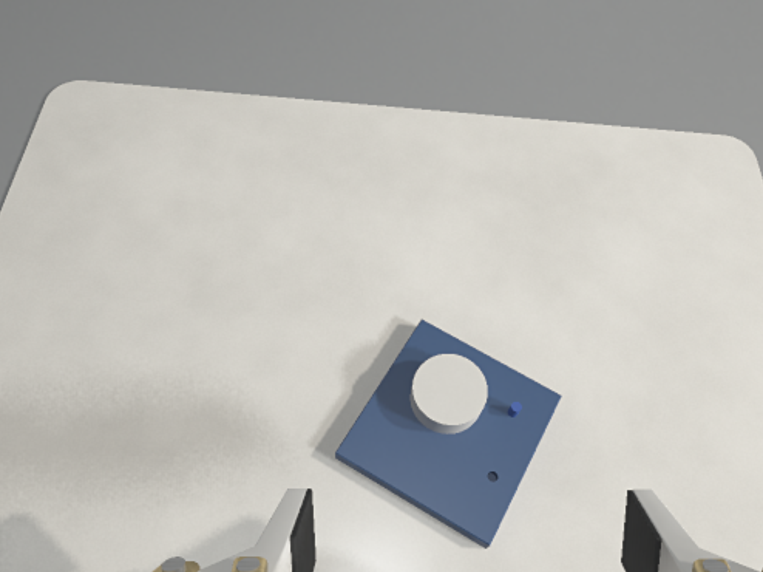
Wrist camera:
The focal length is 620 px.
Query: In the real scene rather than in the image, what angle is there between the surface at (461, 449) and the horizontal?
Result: Approximately 0 degrees.
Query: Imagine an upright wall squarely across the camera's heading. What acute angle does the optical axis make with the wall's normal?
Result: Approximately 60 degrees.
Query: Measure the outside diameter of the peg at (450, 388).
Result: Approximately 1 inch.
